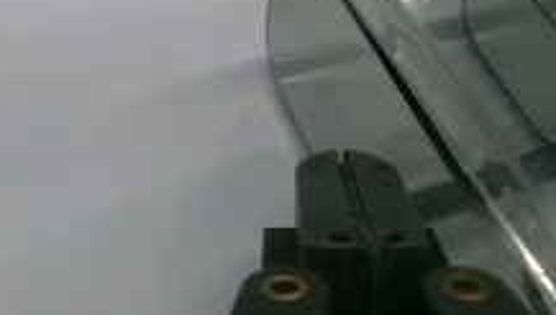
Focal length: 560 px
[request] The surface at (390, 290) is how far from the camera?
Options: 7.5 centimeters | 4.3 centimeters | 2.5 centimeters | 12.9 centimeters
[reply] 7.5 centimeters
[request] What is the direct line distance between the surface at (398, 262) and the surface at (365, 247)? [cm]
[reply] 0.5 centimeters
[request] Would the surface at (444, 293) be more than 4 centimeters from the camera in this shot?
Options: Yes | No
[reply] Yes
[request] What depth would a depth sensor at the camera report for the surface at (398, 262)?
Options: 7.5 centimeters | 12.6 centimeters
[reply] 7.5 centimeters
[request] The surface at (365, 247) is how far from the camera?
Options: 7.6 centimeters | 11.2 centimeters
[reply] 7.6 centimeters
[request] Quick one: depth of the surface at (444, 282)?
Options: 11.8 centimeters | 7.1 centimeters | 19.6 centimeters
[reply] 7.1 centimeters
